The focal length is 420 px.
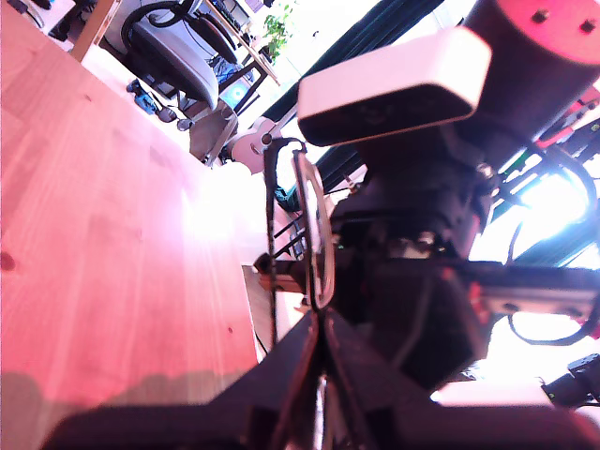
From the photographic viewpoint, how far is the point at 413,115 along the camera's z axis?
0.522ft

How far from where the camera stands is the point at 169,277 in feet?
1.198

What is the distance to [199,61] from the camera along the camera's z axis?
188.5cm

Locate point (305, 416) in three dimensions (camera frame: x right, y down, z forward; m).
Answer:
(0.000, 0.044, 0.100)

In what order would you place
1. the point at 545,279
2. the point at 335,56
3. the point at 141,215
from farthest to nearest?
1. the point at 335,56
2. the point at 141,215
3. the point at 545,279

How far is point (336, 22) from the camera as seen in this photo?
3015mm

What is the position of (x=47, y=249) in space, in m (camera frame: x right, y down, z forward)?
(-0.168, 0.013, 0.276)

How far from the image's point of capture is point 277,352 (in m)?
0.102

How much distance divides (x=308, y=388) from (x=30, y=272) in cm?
22.3

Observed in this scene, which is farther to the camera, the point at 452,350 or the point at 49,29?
the point at 49,29

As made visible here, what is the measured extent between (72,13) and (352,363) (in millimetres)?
1764

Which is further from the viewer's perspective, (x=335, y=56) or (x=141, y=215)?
(x=335, y=56)

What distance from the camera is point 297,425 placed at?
3.58 inches

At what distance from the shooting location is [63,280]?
270mm

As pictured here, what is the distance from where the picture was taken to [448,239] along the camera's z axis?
17.8cm

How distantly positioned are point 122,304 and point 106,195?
11.8 cm

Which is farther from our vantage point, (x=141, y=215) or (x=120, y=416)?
(x=141, y=215)

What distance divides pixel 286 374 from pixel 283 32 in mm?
3255

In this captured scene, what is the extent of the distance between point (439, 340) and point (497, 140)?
0.099 meters

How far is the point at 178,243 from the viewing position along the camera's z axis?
16.37 inches

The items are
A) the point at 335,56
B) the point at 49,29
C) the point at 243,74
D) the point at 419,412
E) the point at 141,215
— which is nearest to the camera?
the point at 419,412

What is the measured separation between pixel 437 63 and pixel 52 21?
162.4cm

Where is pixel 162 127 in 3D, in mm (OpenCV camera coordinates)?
(-438, -311, 1295)
